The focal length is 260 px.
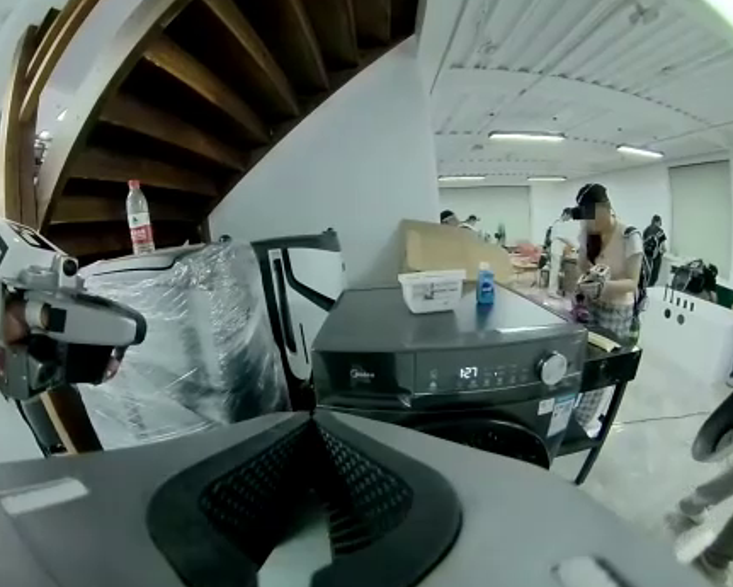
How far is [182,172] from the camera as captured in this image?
124.7cm

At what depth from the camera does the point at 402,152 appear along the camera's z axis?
1.719m

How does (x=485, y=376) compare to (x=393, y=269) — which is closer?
(x=485, y=376)

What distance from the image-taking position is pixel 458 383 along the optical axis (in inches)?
19.01

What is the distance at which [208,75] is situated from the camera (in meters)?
0.798

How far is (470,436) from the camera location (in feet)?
1.532

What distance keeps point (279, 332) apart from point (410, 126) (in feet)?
5.482

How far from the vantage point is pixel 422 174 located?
177.6cm

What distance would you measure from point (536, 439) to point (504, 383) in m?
0.154

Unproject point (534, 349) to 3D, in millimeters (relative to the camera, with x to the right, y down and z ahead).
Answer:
(335, 109, 473)

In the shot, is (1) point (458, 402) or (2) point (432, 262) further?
(2) point (432, 262)

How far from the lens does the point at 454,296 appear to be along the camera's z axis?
2.194 ft

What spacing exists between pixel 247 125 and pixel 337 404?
61.53 inches

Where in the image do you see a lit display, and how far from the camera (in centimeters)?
(470, 371), 47.8 centimeters

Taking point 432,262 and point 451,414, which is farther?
point 432,262

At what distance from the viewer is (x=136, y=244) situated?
22.17 inches

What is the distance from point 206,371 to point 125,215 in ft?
4.081

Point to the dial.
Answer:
(553, 368)

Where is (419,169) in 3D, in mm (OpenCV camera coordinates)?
(401, -889, 1764)
